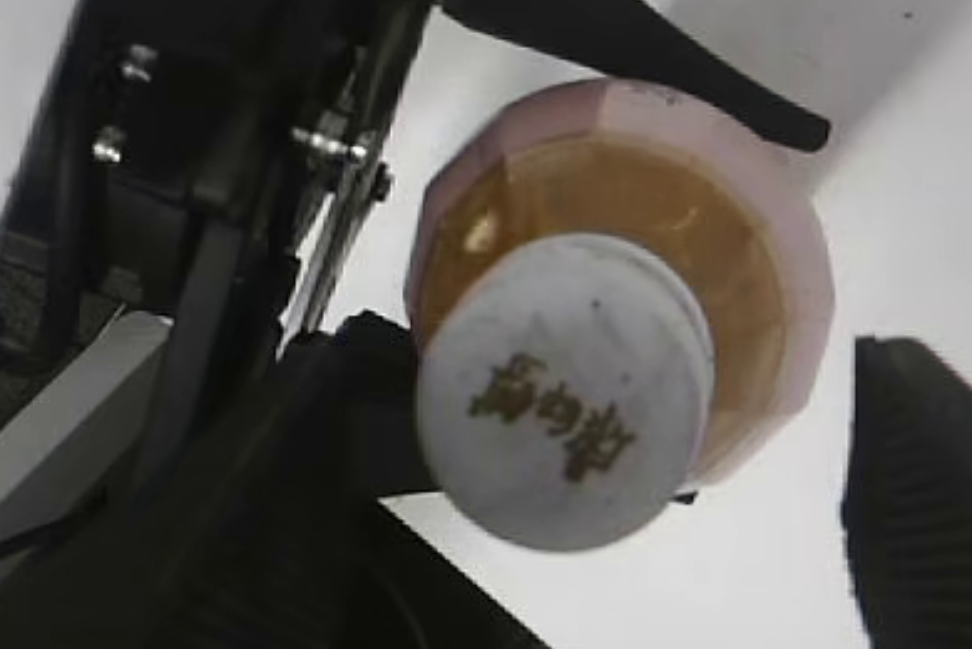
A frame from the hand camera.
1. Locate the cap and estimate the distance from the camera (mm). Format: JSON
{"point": [560, 394], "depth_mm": 115}
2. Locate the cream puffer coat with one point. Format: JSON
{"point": null}
